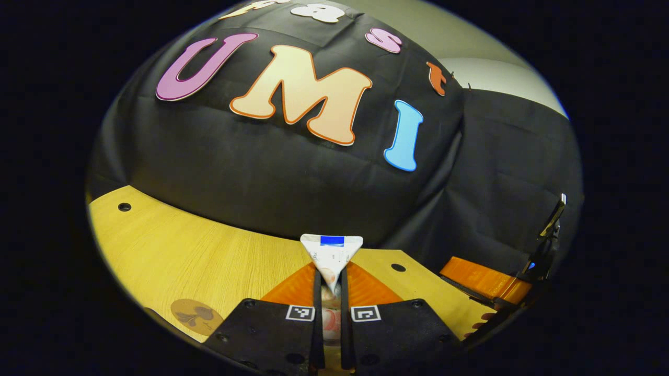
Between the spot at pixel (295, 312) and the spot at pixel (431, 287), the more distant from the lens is the spot at pixel (431, 287).
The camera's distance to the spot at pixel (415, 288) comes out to 35.5 cm.
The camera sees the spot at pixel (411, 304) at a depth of 6.1 cm.
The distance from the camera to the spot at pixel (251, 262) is 28.2 cm.
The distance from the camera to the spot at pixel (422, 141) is 54.6 cm.
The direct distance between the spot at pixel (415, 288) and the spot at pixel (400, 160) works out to 46.0 cm.
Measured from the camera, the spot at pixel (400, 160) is 52.5 cm away.
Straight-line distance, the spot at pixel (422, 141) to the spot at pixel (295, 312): 66.1 cm.
